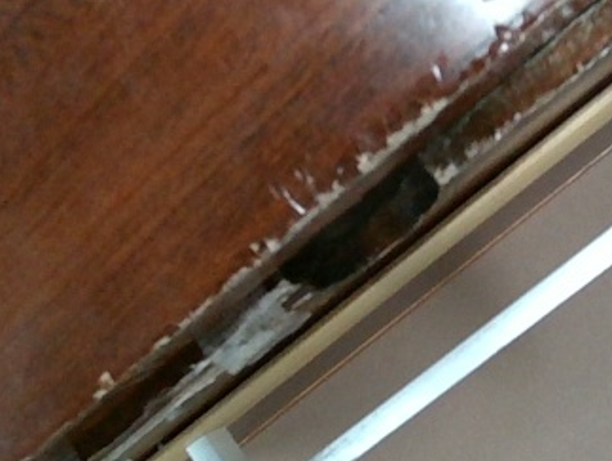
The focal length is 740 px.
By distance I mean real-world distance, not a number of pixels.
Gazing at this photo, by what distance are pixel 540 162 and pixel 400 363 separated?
0.193 metres

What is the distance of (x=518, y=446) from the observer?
1.063ft

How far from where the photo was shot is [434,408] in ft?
1.118

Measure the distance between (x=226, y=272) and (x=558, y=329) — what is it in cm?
21.8

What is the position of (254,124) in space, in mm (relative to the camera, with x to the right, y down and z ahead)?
(-10, -21, 148)

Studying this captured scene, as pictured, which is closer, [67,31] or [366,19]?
[366,19]

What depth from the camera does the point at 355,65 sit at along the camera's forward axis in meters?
0.141

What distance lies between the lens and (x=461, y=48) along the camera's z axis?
0.133 m

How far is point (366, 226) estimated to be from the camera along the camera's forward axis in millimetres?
154

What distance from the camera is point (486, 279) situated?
0.335 meters

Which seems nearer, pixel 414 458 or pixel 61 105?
pixel 61 105

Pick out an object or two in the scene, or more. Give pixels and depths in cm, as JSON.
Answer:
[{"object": "thin pale strip", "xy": [440, 251], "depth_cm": 18.0}, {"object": "white handle", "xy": [476, 340], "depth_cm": 16.5}]

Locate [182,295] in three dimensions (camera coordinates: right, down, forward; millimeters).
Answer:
(-24, 13, 152)

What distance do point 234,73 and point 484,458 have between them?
0.244m

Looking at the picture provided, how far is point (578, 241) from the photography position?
1.048ft

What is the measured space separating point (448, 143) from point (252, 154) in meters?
0.039

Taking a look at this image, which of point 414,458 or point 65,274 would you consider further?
point 414,458

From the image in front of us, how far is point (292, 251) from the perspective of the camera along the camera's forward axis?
5.93 inches
